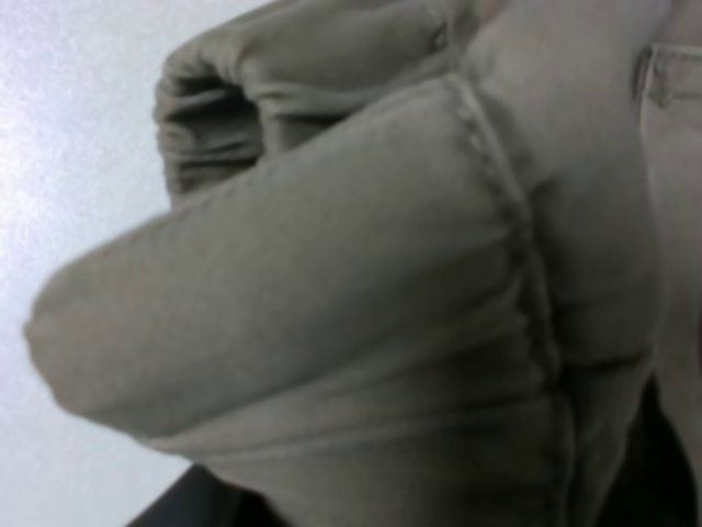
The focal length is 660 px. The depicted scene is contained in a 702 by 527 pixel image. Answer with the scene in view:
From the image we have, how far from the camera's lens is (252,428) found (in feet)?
0.29

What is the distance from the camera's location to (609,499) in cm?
8.3

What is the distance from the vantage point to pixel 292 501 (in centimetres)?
8.8

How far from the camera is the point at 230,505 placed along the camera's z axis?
0.274ft

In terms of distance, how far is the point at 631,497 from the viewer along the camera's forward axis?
0.08 metres

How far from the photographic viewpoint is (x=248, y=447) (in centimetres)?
8.8

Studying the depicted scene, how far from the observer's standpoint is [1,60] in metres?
0.12

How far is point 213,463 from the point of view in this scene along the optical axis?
8.9 cm
